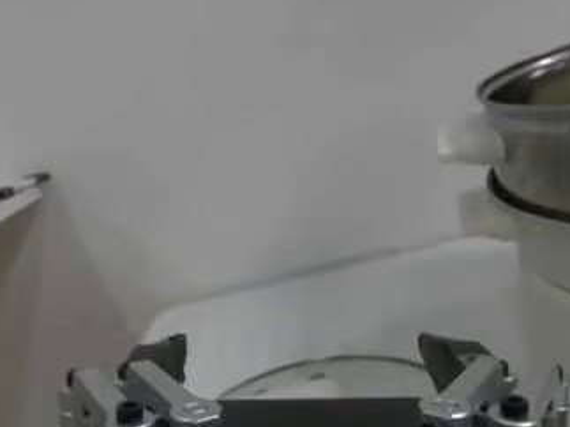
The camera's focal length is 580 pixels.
Taking 70 cm as the threshold, is the point at (560, 244) beyond it from the camera?
Answer: Nope.
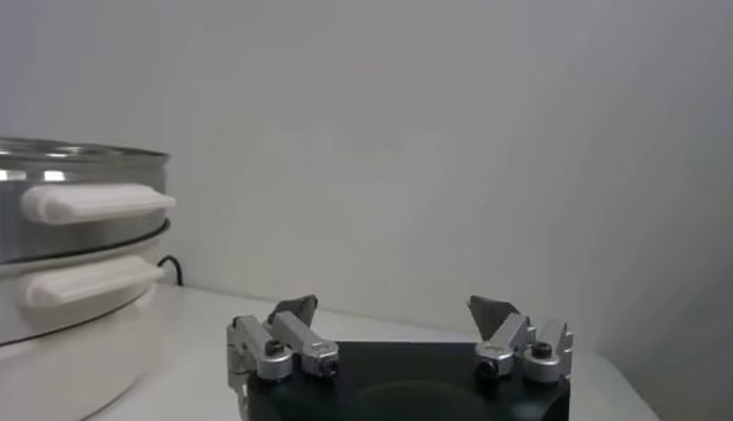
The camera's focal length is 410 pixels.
Taking 39 cm as the threshold, is the point at (522, 126) beyond it from the camera?
Answer: Yep.
